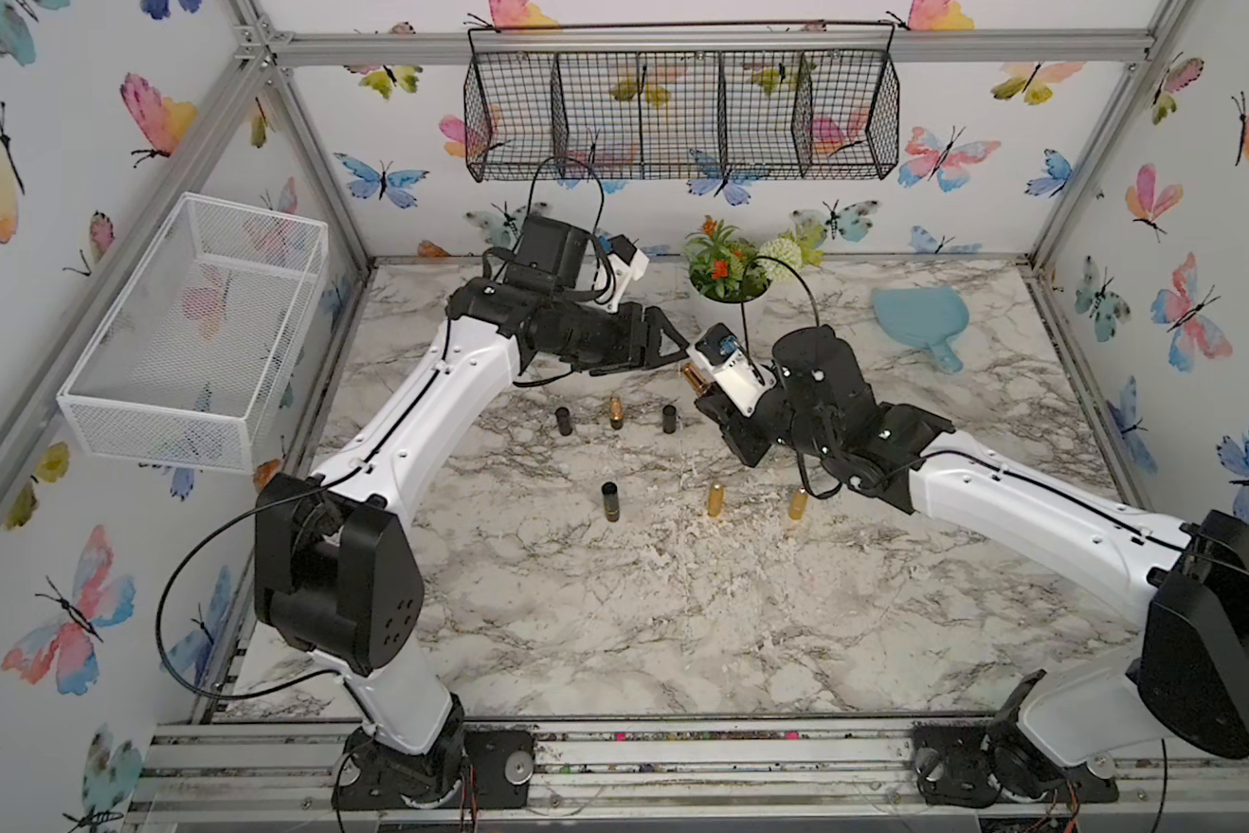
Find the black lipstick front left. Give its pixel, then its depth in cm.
(612, 506), 90.5 cm
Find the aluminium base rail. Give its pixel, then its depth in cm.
(736, 765), 76.7 cm
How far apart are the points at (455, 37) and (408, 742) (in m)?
0.81
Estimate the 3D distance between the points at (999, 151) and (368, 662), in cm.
108.3
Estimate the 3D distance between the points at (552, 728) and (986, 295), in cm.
91.6
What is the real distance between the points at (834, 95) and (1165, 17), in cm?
42.1
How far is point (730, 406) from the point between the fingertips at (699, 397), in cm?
9.7
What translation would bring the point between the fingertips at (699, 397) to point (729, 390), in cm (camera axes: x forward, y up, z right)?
-9.8, 1.6, 2.5
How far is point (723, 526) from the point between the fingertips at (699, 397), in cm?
21.9
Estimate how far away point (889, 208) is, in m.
1.20
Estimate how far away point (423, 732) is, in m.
0.63
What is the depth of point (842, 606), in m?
0.87
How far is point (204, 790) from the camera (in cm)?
74.6
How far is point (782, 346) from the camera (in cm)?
64.7
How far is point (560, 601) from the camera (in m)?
0.88
